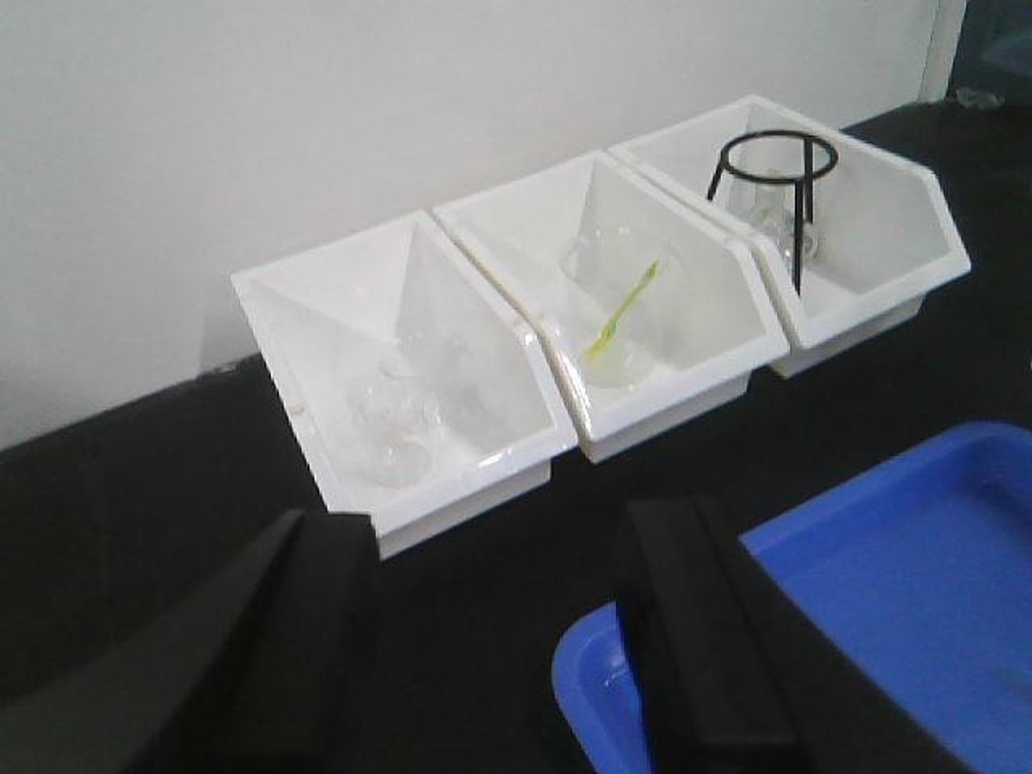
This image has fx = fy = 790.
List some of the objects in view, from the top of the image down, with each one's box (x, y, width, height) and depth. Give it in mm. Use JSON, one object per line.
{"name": "white plastic bin", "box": [611, 95, 360, 281], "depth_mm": 605}
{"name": "black ring stand", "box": [706, 129, 132, 164], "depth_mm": 641}
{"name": "white plastic bin", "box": [434, 152, 353, 309], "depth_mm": 611}
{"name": "white plastic bin", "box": [232, 213, 344, 343], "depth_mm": 574}
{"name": "clear plastic cup", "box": [560, 226, 116, 161], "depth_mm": 594}
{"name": "clear plastic cup", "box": [348, 358, 92, 131], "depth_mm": 570}
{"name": "blue plastic tray", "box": [743, 422, 289, 352], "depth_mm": 458}
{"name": "blue plastic tray", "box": [551, 603, 100, 171], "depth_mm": 417}

